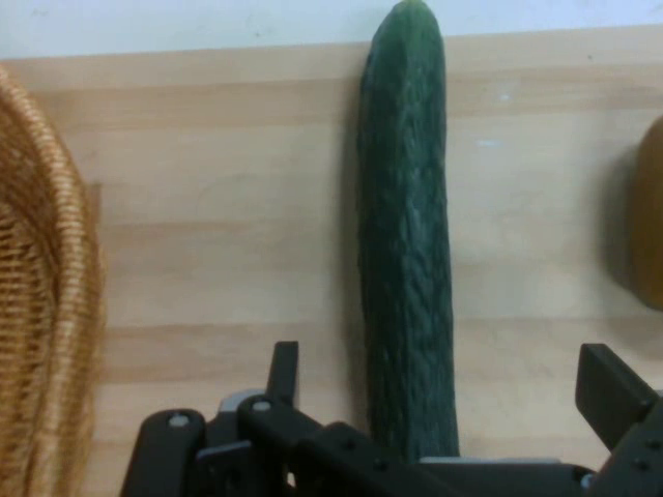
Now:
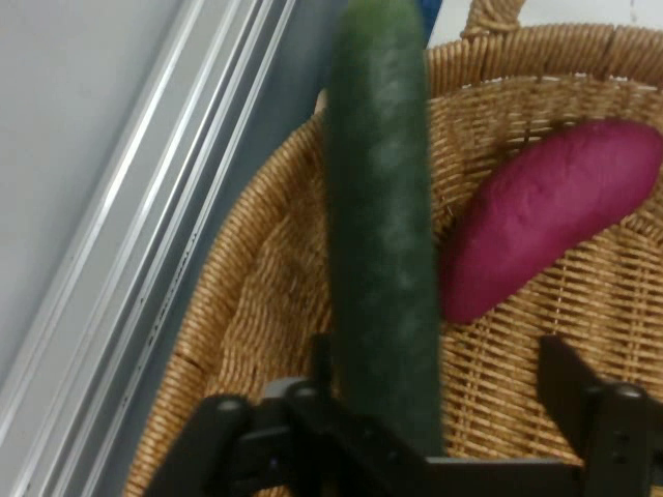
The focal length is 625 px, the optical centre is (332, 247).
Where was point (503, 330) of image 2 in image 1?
out of view
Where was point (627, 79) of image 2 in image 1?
out of view
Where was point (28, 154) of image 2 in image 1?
out of view
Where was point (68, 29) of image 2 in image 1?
out of view
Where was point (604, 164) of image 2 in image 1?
out of view
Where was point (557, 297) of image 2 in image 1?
out of view
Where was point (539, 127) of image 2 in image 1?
out of view
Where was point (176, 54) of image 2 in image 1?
out of view
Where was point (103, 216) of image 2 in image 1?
out of view
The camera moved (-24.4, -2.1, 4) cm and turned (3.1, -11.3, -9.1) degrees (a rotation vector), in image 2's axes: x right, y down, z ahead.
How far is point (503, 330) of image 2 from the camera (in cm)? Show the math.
Match in image 1: out of view, so can't triangulate
Depth by eye ≈ 27.5 cm
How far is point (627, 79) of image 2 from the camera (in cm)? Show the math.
Match in image 1: out of view, so can't triangulate
Depth by eye ≈ 25.2 cm
